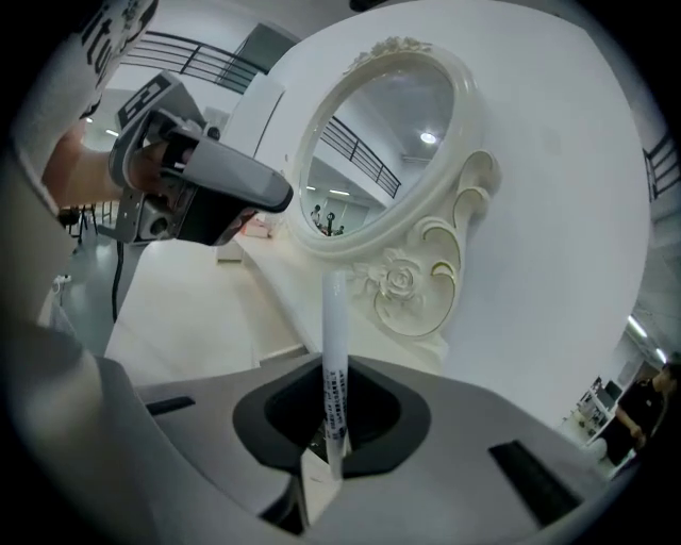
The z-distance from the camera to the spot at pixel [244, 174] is 0.084m.
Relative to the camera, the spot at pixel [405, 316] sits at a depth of 0.223m.
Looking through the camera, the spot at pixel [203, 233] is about 0.116m away.
